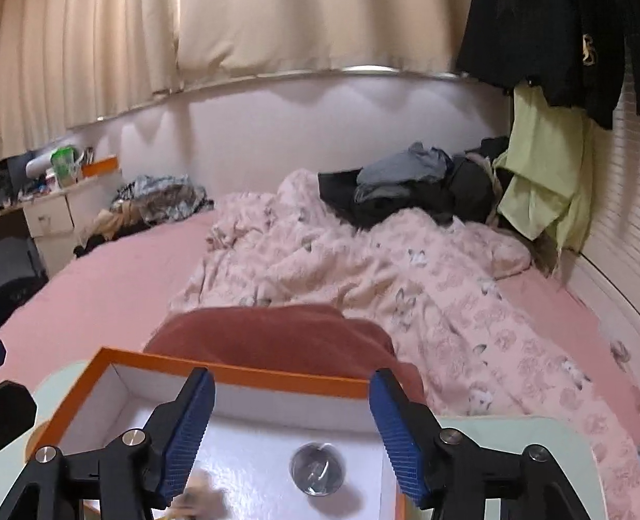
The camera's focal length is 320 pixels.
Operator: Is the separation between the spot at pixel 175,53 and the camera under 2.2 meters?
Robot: yes
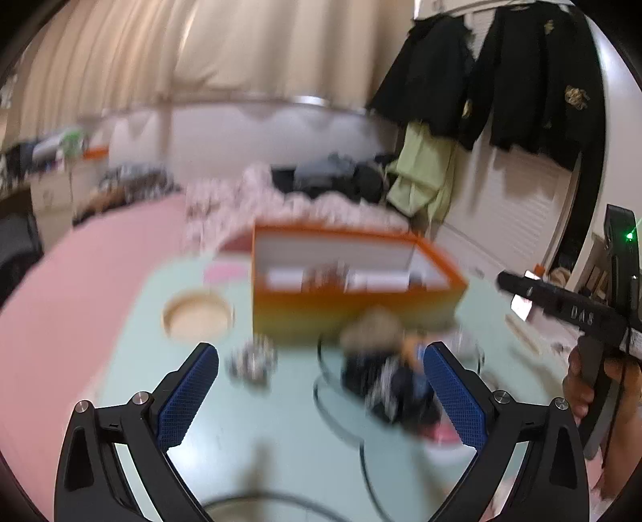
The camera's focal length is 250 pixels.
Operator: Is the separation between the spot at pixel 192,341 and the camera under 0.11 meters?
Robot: no
